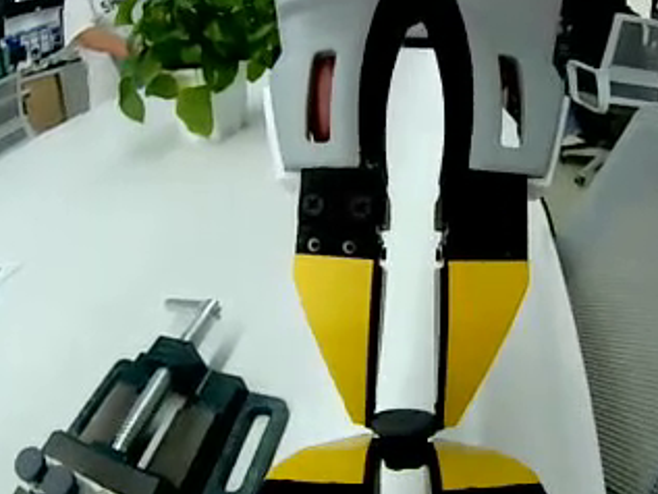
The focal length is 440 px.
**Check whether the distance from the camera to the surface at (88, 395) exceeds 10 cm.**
yep

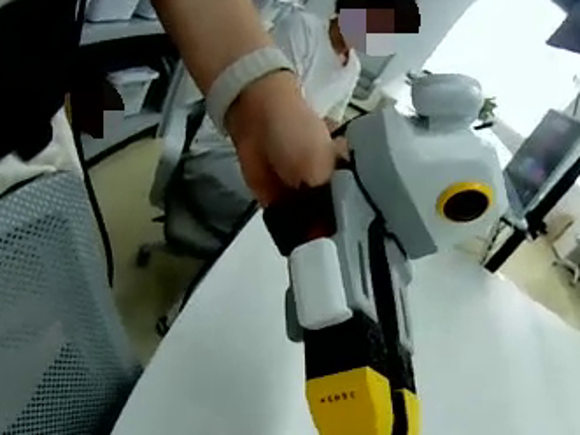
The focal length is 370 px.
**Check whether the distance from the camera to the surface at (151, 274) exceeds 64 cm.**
yep

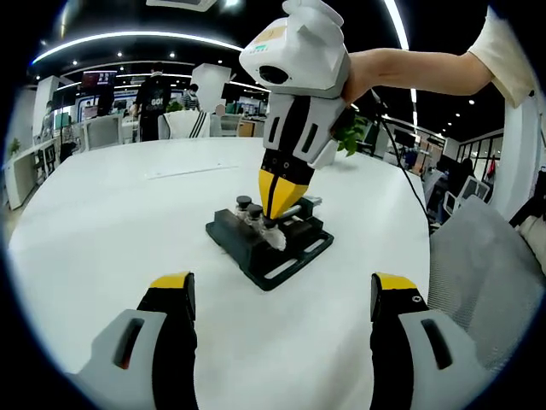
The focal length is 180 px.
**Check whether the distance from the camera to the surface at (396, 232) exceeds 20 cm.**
yep

